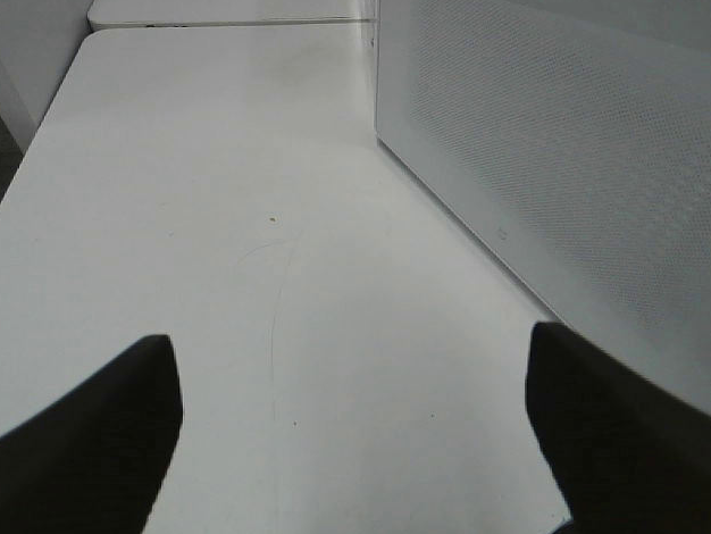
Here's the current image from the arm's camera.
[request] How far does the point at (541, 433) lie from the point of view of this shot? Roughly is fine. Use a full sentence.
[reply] The distance between the lens and the point at (541, 433) is 12 centimetres.
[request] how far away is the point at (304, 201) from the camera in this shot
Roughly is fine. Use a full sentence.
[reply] The camera sees the point at (304, 201) at a depth of 51 centimetres.
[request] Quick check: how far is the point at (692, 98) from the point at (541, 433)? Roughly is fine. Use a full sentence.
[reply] The point at (692, 98) and the point at (541, 433) are 21 centimetres apart.
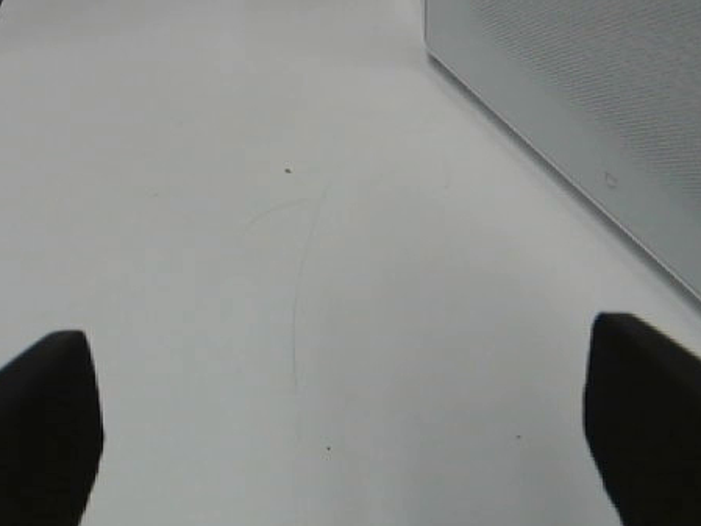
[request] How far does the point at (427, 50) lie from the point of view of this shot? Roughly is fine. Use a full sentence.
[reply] The distance between the lens and the point at (427, 50) is 56 centimetres.
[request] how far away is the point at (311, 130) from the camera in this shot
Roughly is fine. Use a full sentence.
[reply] The camera sees the point at (311, 130) at a depth of 52 centimetres.
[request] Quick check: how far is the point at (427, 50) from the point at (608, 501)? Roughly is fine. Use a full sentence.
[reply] The point at (427, 50) and the point at (608, 501) are 33 centimetres apart.
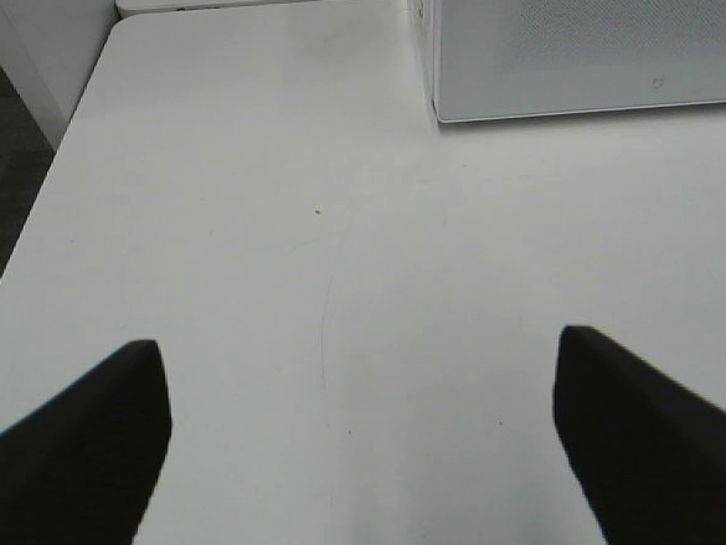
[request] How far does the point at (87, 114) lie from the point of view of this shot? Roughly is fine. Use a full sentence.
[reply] The distance between the lens and the point at (87, 114) is 61 centimetres.
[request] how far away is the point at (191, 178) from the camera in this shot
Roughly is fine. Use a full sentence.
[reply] The camera sees the point at (191, 178) at a depth of 54 centimetres.
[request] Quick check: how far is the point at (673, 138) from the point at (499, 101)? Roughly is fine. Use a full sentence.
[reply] The point at (673, 138) and the point at (499, 101) are 15 centimetres apart.
